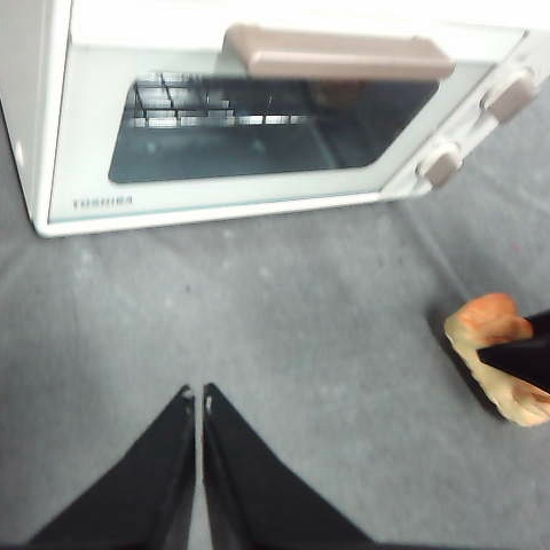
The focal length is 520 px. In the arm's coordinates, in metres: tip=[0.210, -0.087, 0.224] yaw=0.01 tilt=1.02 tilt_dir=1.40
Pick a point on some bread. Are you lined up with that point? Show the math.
Bread: pixel (484, 320)
Going straight down, the gripper lands at: (101, 533)
Error right in the image ≈ 0.274 m
Error up in the image ≈ 0.152 m
Image right, in the arm's axes = (cos(yaw), sin(yaw)) = (cos(0.01), sin(0.01)) = (1.000, 0.010)
Image up, in the arm's axes = (-sin(yaw), cos(yaw)) = (-0.010, 1.000)
Move = error right · image right + error up · image up = 0.274 · (1.000, 0.010) + 0.152 · (-0.010, 1.000) = (0.272, 0.155) m
New position = tip + move = (0.210, -0.087) + (0.272, 0.155) = (0.482, 0.068) m
Length of the move = √(0.272² + 0.155²) = 0.313 m
Lined up (within 0.02 m)? 0.313 ≥ 0.02, so no
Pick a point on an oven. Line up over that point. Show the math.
Oven: pixel (87, 138)
Going straight down, the gripper lands at: (101, 533)
Error right in the image ≈ -0.040 m
Error up in the image ≈ 0.171 m
Image right, in the arm's axes = (cos(yaw), sin(yaw)) = (cos(0.01), sin(0.01)) = (1.000, 0.010)
Image up, in the arm's axes = (-sin(yaw), cos(yaw)) = (-0.010, 1.000)
Move = error right · image right + error up · image up = -0.040 · (1.000, 0.010) + 0.171 · (-0.010, 1.000) = (-0.042, 0.171) m
New position = tip + move = (0.210, -0.087) + (-0.042, 0.171) = (0.168, 0.084) m
Length of the move = √((-0.042)² + 0.171²) = 0.176 m
Already lined up (within 0.02 m)? 0.176 ≥ 0.02, so no
